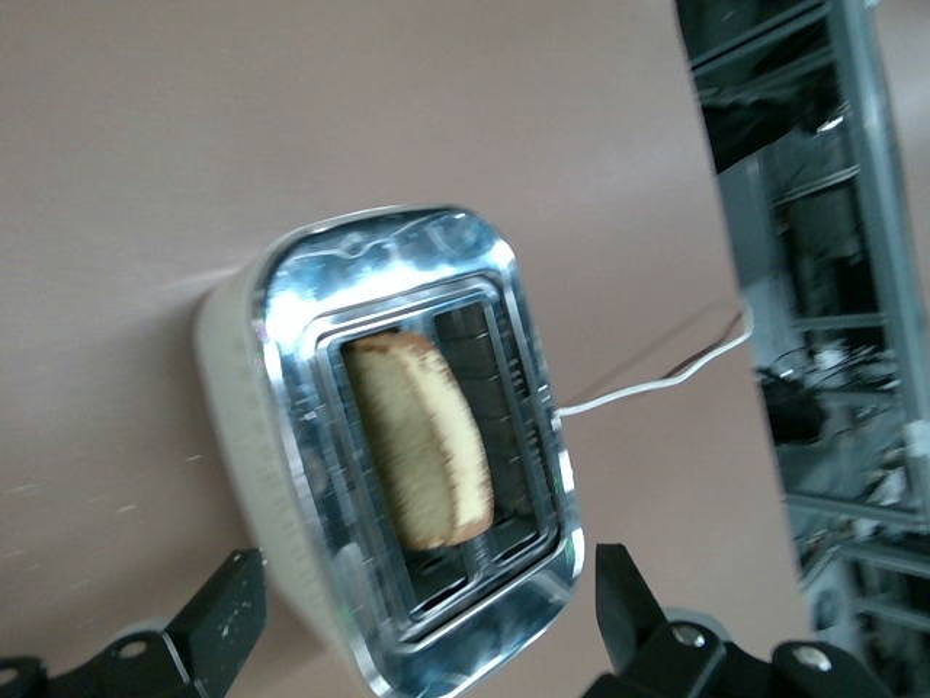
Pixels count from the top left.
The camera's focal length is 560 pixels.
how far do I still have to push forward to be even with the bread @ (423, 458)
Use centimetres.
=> 9.0 centimetres
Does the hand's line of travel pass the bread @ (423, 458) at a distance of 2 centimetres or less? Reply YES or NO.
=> YES
